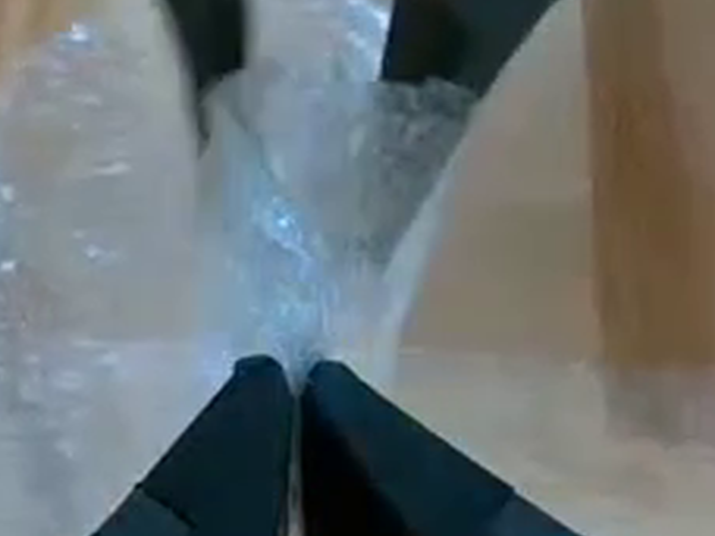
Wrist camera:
Need the farther of pixel (17,286) and pixel (650,86) from the camera.
pixel (650,86)
Estimate how far from the lens pixel (497,515) is. Measure in cm. Leave out the unit.
7.3
How far into the scene is pixel (581,333), counting from the camera? Measure in cm. Leave out the unit.
29.9
Tell me the distance from the viewpoint to pixel (487,418). Measure in cm. Leave out the unit.
28.9
Please tell me the depth of pixel (114,195) as seen from the camera. Measure in cm. Leave out the unit.
28.0
How far into the scene is pixel (547,286), counting from the camera? Measure in cm. Leave out the unit.
30.1
Pixel (17,286) from pixel (487,418), distance? Measure in cm. Leave out the unit.
13.6
